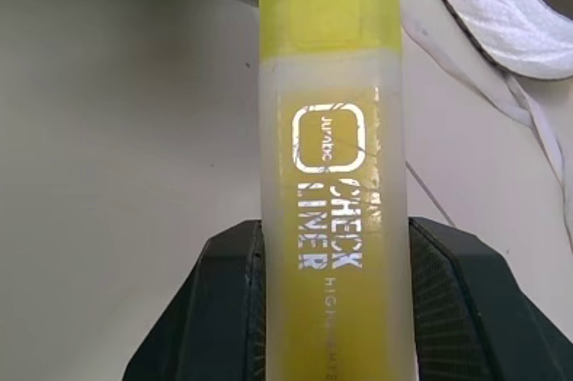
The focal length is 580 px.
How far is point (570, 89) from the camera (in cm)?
37.3
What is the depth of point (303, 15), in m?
0.096
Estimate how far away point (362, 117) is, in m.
0.093
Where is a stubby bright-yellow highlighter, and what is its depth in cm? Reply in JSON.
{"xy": [332, 188], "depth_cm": 9.2}
